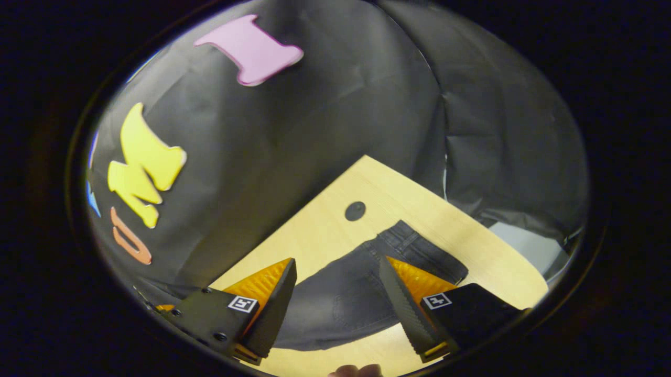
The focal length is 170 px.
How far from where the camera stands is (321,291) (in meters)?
0.283

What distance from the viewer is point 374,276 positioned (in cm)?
25.2

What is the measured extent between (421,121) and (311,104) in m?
0.363

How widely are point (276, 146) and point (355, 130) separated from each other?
229mm

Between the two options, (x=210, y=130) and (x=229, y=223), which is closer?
(x=210, y=130)

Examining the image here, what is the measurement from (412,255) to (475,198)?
2.655 ft

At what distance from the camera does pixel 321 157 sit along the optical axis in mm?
462

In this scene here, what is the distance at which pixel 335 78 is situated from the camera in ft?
1.120

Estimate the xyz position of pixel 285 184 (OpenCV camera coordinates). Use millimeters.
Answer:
(-142, -30, 451)

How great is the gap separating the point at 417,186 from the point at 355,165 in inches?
8.95

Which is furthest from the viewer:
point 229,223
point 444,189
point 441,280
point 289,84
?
point 444,189

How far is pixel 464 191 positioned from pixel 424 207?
683 mm

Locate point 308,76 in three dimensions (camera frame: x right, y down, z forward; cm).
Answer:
(-6.8, -32.4, 31.1)

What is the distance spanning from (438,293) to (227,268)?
0.722 meters

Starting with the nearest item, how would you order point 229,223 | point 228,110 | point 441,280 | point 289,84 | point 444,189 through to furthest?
point 441,280 → point 228,110 → point 289,84 → point 229,223 → point 444,189

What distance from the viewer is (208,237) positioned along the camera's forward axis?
40.0 cm

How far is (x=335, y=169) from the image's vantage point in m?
0.507

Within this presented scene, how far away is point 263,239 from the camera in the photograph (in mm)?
520

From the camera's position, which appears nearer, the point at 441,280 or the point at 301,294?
the point at 441,280

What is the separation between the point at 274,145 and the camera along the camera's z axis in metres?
0.376

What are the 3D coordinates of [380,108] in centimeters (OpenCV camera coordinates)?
(12.9, -28.4, 42.8)

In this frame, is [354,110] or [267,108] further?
[354,110]

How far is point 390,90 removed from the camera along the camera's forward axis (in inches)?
15.43
